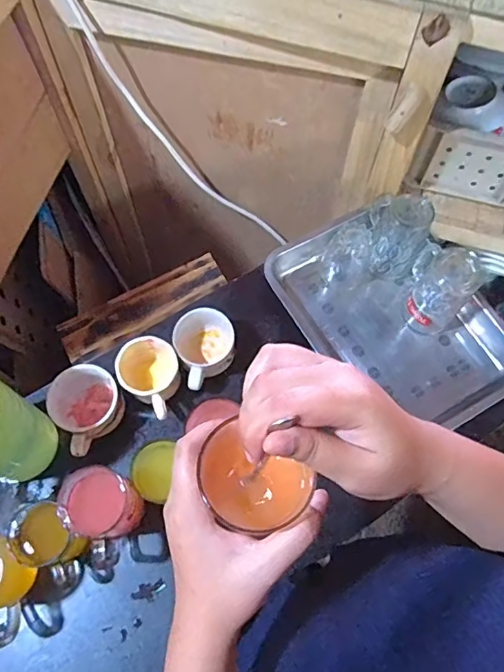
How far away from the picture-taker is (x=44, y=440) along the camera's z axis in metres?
0.621

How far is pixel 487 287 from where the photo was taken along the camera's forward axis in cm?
126.0

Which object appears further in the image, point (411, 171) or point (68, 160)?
point (68, 160)

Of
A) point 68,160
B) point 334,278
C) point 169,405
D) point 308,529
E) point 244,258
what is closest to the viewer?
point 308,529

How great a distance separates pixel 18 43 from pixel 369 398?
76.7 centimetres

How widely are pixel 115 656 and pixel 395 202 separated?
0.662 m

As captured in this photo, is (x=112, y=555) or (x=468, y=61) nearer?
(x=112, y=555)

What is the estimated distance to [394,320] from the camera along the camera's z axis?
2.446 ft

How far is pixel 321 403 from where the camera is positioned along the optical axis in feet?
0.786

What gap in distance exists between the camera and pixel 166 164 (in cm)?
93.8

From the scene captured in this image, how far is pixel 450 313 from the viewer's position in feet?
2.203

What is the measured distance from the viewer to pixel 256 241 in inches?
42.14

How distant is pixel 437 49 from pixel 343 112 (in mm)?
173

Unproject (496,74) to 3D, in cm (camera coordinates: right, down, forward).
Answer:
(40.6, -43.4, 83.5)

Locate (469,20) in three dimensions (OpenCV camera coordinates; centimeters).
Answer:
(24.6, -35.7, 57.1)

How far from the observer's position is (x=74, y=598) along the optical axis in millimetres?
593

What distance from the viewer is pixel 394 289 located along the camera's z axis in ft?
2.508

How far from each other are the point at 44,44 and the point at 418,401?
2.475 ft

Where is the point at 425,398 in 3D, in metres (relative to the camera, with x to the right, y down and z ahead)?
(0.246, 0.089, 0.699)

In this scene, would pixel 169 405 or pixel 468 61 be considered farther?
pixel 468 61

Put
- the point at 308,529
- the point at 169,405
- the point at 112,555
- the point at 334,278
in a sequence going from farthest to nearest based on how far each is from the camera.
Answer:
the point at 334,278
the point at 169,405
the point at 112,555
the point at 308,529

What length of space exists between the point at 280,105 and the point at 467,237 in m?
0.389

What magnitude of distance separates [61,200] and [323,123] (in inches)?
21.80
